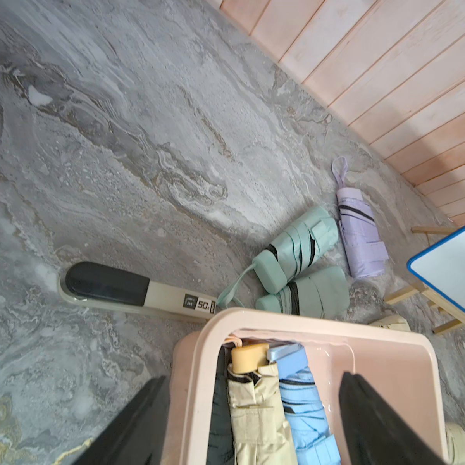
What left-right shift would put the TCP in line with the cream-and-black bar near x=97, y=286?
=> left 13.0 cm
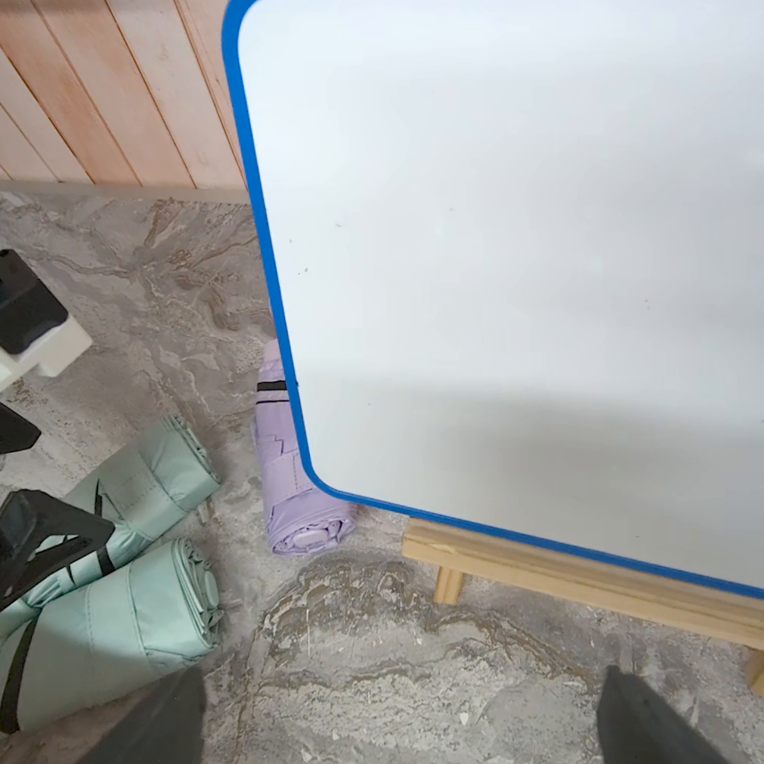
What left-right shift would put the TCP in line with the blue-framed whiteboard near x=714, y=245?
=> right 9.6 cm
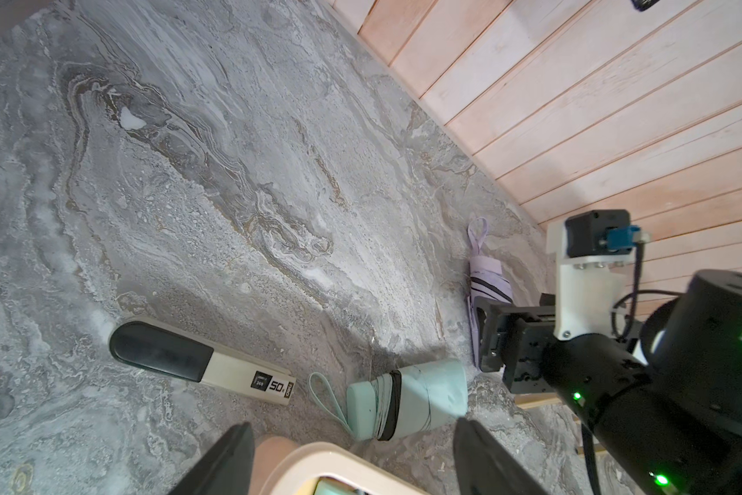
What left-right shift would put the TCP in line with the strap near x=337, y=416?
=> left 1.8 cm
